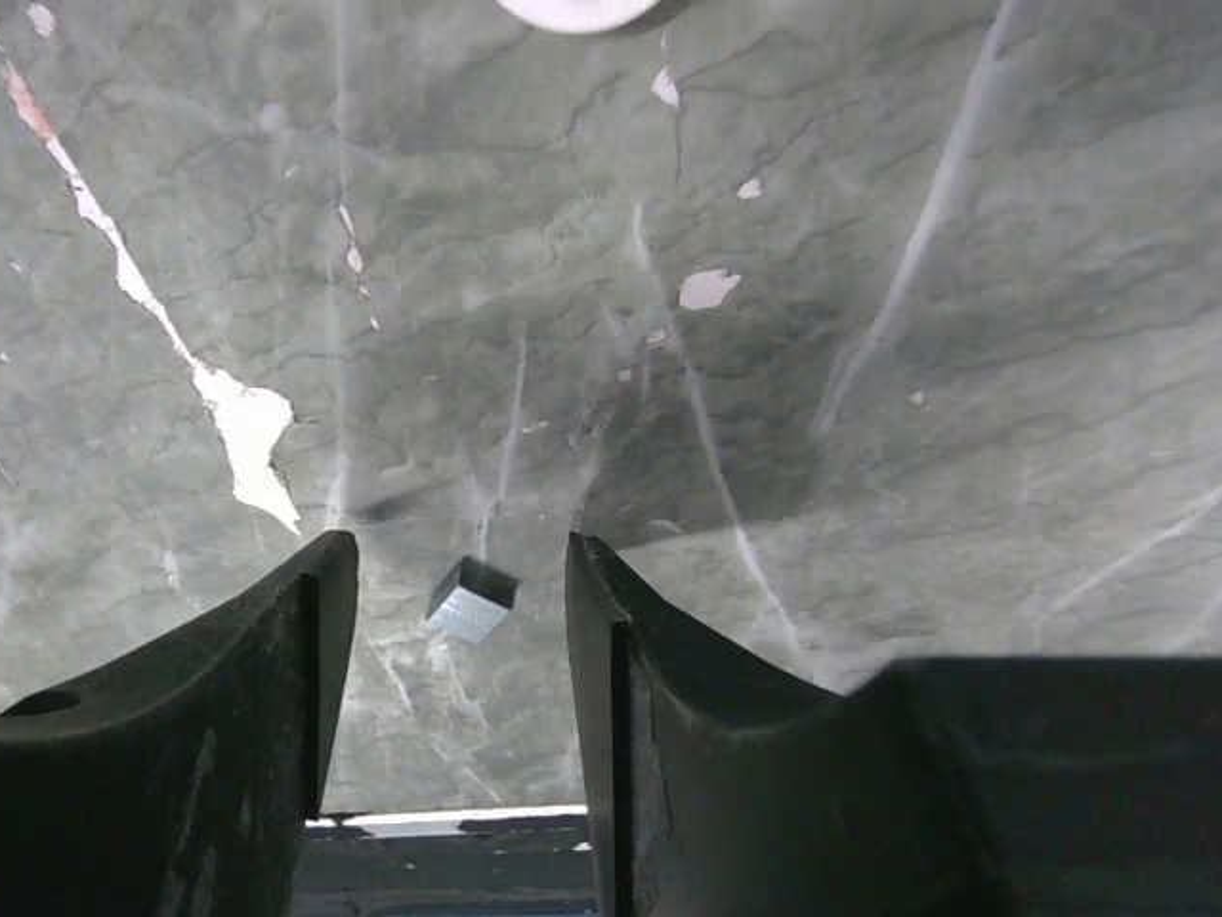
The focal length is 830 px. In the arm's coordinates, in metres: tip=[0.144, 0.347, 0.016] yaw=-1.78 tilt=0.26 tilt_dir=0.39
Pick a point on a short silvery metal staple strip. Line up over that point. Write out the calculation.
Short silvery metal staple strip: at (472, 604)
Spot straight below the gripper: (468, 527)
Gap right in the image: about 0.001 m
Gap up in the image: about -0.018 m
Image right, in the arm's axes = (cos(yaw), sin(yaw)) = (cos(-1.78), sin(-1.78)) = (-0.208, -0.978)
Image up, in the arm's axes = (-sin(yaw), cos(yaw)) = (0.978, -0.208)
Move = gap right * image right + gap up * image up = 0.001 * (-0.208, -0.978) + (-0.018) * (0.978, -0.208) = (-0.018, 0.003) m
Target = tip + move = (0.144, 0.347) + (-0.018, 0.003) = (0.126, 0.350) m
Distance to move = sqrt((-0.018)^2 + 0.003^2) = 0.018 m
Already lined up (within 0.02 m)? 0.018 < 0.02, so yes
